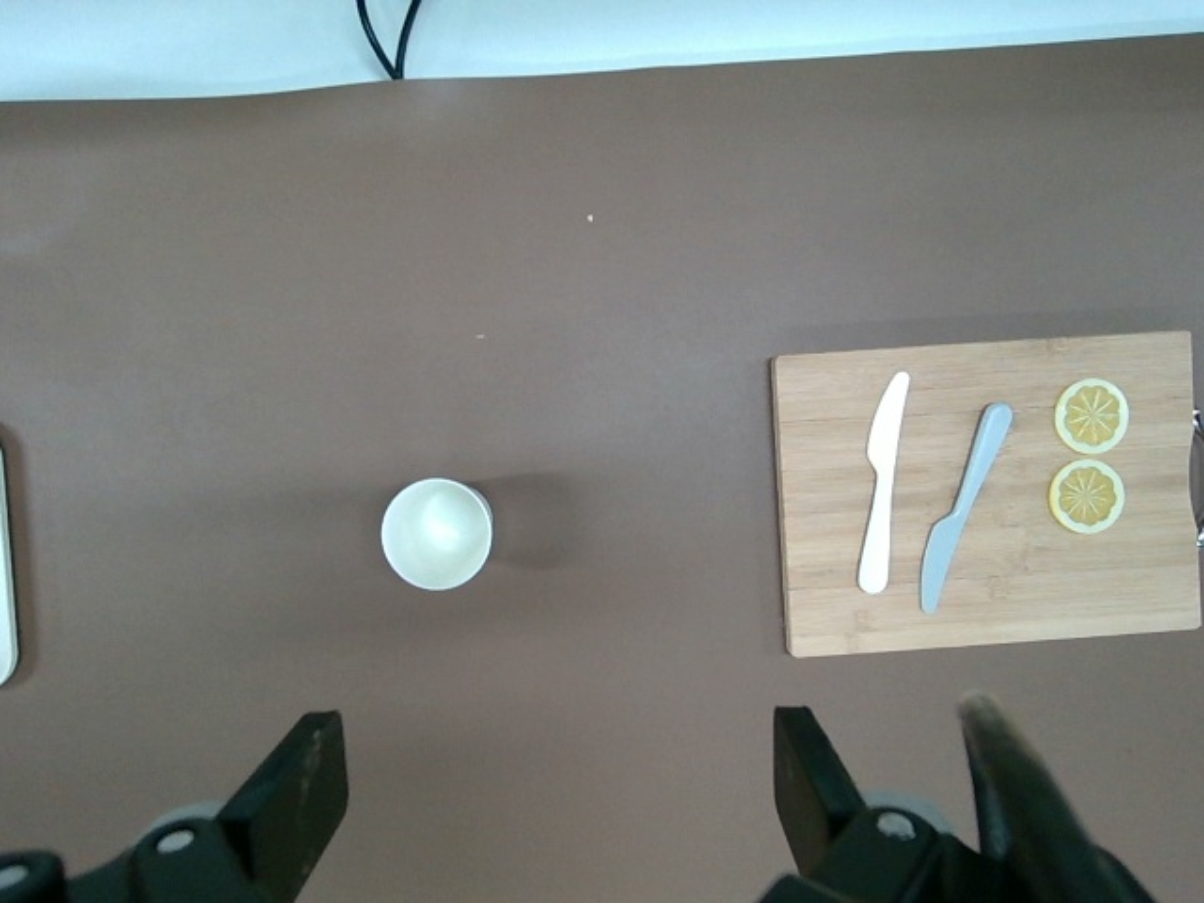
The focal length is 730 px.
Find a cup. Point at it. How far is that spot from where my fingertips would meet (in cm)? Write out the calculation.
Where the fingertips would meet: at (558, 719), depth ≈ 16.4 cm
Cup: at (437, 527), depth ≈ 56.3 cm
Ahead = object depth − fingertip depth = 56.3 − 16.4 = 39.9 cm
Right of the fingertips ≈ -12.0 cm
Down from the fingertips ≈ -0.3 cm
Distance = √(ahead² + right² + down²) = √(39.9² + (-12.0)² + (-0.3)²) = 41.7 cm
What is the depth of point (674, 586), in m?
0.582
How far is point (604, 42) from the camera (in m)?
0.568
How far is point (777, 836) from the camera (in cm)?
58.9
